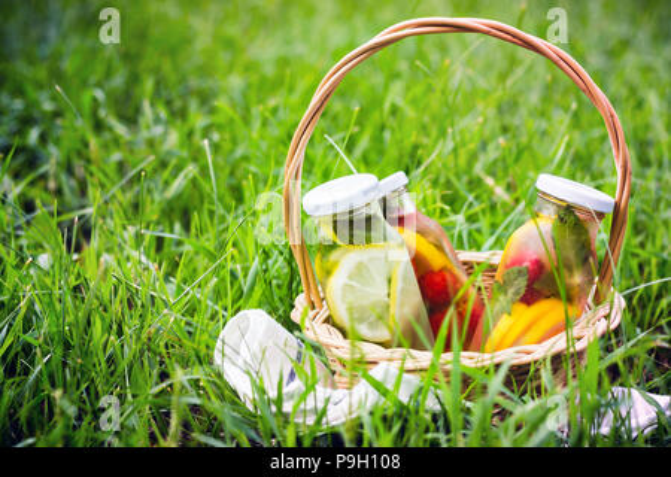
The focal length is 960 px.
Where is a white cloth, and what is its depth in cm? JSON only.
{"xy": [318, 391], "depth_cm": 57.4}
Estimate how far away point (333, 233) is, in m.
0.59
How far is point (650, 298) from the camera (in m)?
0.72
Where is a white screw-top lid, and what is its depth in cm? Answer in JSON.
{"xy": [574, 193], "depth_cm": 58.3}
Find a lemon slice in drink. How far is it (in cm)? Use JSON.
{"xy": [361, 294], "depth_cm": 59.0}
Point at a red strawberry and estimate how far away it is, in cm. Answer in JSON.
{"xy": [531, 272], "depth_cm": 59.9}
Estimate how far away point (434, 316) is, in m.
0.62
